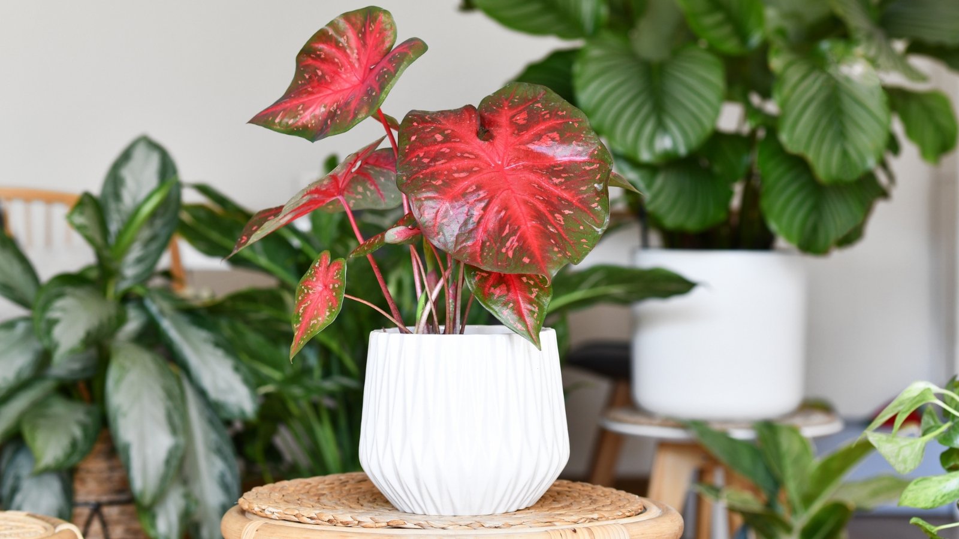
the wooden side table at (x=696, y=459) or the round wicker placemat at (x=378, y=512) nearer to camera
The round wicker placemat
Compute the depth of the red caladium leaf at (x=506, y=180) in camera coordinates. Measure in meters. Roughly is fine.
0.94 meters
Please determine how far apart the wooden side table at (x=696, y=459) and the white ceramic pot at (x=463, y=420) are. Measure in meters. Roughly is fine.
1.09 meters
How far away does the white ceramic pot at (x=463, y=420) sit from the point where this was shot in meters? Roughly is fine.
0.98 meters
